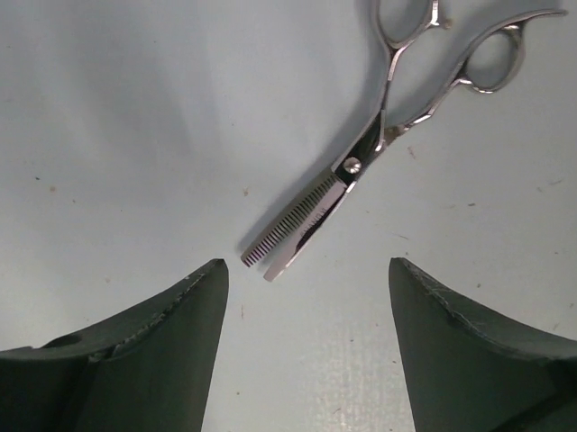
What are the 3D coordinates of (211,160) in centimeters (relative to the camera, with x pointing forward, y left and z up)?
(17.0, 3.3, 2.4)

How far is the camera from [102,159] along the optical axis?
0.172m

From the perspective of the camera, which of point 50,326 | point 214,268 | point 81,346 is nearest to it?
point 81,346

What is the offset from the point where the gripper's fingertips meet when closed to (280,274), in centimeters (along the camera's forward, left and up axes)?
(4.4, 1.1, -1.0)

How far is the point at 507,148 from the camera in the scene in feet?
0.535

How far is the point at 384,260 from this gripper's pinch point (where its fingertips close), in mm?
55

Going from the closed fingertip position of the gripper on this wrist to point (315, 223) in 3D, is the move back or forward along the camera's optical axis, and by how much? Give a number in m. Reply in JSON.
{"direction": "forward", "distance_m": 0.029}

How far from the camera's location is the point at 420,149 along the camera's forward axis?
165 mm

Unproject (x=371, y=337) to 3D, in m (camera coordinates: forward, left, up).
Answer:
(0.207, -0.045, -0.066)

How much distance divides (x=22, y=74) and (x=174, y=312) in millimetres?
130

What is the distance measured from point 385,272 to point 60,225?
156mm

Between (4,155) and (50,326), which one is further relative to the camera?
(50,326)

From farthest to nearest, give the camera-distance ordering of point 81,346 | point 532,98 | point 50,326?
1. point 50,326
2. point 532,98
3. point 81,346

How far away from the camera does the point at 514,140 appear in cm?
16.2

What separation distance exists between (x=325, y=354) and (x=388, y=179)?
0.105m

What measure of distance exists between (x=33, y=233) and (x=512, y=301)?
0.239 m

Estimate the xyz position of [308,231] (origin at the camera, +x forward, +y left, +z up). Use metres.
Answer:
(0.180, -0.010, -0.007)

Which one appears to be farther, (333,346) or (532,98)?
(333,346)

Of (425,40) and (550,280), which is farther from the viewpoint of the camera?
(550,280)

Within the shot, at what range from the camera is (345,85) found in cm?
15.6

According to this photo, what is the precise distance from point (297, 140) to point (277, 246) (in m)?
0.051

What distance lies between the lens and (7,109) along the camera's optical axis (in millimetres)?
165

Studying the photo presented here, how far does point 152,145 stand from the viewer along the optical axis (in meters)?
0.169

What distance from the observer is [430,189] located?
172mm

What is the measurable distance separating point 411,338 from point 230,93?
0.115 metres

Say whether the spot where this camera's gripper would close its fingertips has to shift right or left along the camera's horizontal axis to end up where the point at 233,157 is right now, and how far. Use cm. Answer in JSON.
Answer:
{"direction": "left", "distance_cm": 3.1}

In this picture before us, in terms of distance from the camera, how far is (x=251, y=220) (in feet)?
0.595
